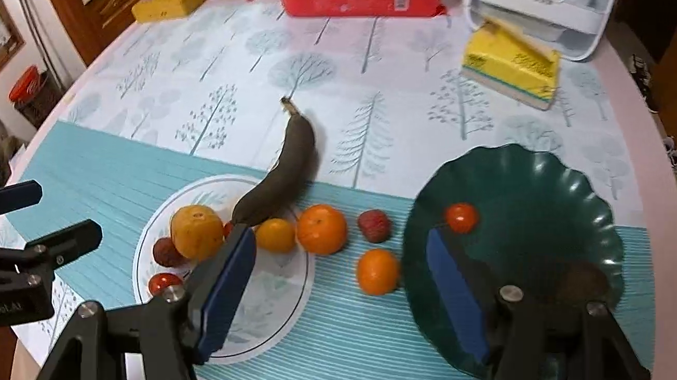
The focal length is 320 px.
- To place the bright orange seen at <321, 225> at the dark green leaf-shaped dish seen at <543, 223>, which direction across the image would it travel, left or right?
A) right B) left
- A)
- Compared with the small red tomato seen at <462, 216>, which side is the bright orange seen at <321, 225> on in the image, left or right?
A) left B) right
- A)
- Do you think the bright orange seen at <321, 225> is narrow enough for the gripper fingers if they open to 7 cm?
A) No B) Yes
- B)
